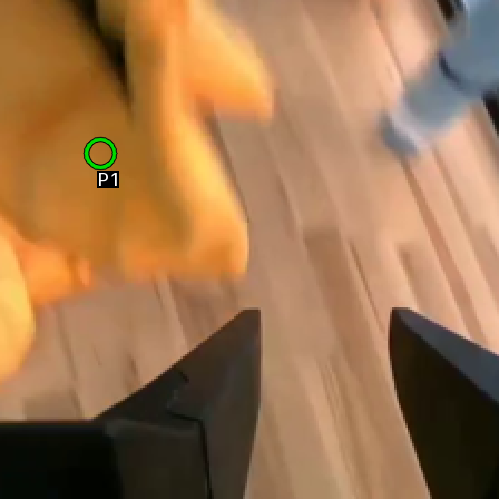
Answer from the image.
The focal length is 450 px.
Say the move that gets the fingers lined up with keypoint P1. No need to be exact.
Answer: left: 0.07 metres, up: 0.03 metres
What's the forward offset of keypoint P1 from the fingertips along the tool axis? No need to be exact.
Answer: 0.05 metres
